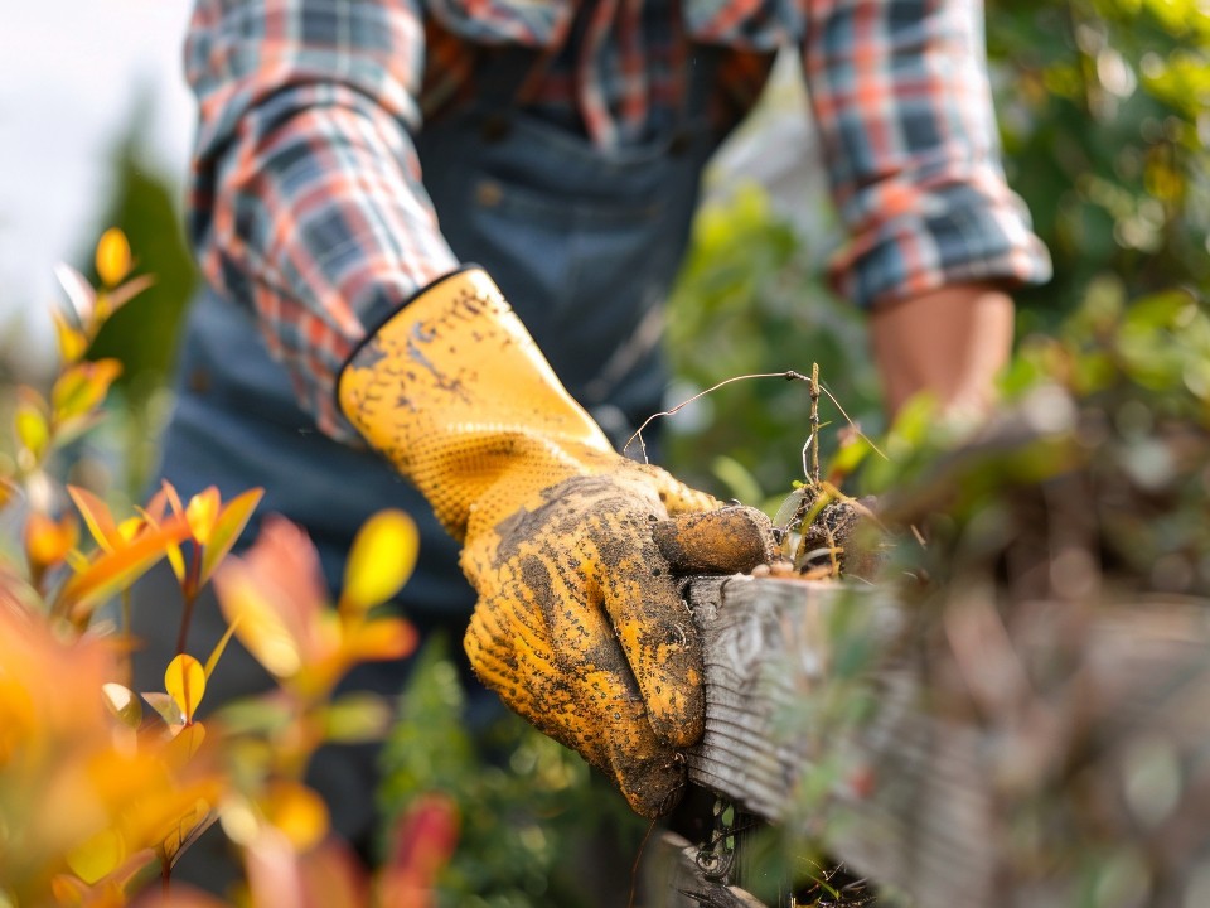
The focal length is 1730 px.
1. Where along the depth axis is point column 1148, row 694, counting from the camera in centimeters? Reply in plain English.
Looks like 49.1 cm.
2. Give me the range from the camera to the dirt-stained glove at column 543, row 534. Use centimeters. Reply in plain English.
Looks like 78.2 cm.
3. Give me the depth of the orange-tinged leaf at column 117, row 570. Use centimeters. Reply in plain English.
I'd estimate 48.0 cm.
